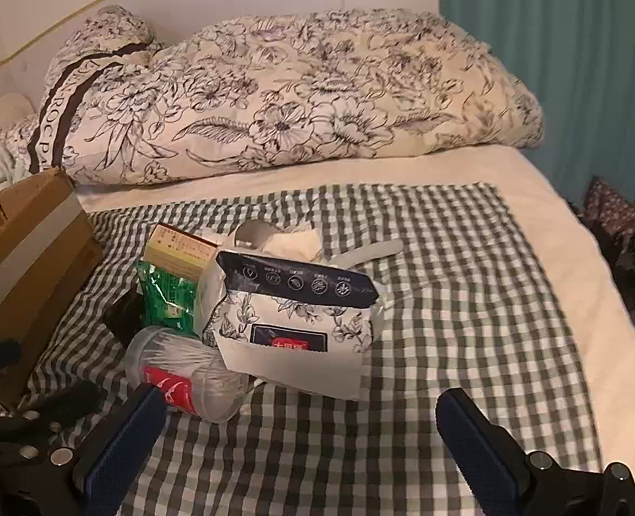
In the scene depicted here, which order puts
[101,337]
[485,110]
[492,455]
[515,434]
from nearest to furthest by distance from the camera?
[492,455], [515,434], [101,337], [485,110]

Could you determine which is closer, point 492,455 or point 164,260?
point 492,455

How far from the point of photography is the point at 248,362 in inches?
7.88

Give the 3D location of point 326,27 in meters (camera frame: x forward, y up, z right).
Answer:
(0.627, 0.529, 0.027)

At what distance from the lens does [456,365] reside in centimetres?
24.8

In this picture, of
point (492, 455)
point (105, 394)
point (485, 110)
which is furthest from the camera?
point (485, 110)

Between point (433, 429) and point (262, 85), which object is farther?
point (262, 85)

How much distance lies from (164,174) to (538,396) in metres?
0.620

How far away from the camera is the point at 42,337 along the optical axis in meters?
0.299

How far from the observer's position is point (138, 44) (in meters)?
0.712

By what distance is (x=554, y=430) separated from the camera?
0.587 feet

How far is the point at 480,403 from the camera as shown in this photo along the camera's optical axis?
216 mm

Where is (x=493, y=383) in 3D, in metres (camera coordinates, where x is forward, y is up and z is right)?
(0.226, -0.096, 0.143)

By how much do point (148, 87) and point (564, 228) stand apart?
2.396 ft

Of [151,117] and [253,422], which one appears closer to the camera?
[253,422]

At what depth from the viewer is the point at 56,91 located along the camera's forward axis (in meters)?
0.501

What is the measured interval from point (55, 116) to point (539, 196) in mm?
913

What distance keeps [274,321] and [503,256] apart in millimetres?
258

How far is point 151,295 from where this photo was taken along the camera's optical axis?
256mm

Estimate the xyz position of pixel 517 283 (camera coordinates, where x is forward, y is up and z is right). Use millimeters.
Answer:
(289, -21, 200)

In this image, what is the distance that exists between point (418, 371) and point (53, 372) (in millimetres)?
377

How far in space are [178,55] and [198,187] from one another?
1.093 ft

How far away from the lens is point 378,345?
0.888ft
